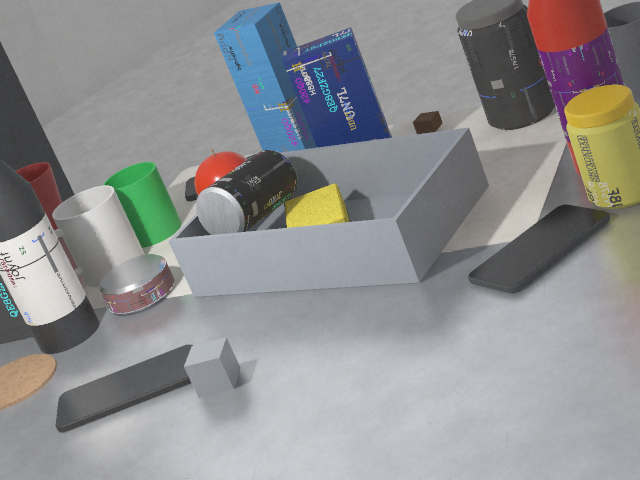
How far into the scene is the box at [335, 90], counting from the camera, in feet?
approximately 5.4 feet
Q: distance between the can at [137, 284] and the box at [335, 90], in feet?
approximately 1.1 feet
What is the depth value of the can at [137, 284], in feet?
approximately 5.3 feet
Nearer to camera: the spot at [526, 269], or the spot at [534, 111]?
the spot at [526, 269]
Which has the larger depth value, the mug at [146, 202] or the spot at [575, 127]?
the mug at [146, 202]
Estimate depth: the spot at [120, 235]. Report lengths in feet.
approximately 5.6 feet
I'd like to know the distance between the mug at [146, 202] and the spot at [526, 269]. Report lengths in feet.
approximately 1.9 feet
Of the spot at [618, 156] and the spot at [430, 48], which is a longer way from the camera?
the spot at [430, 48]
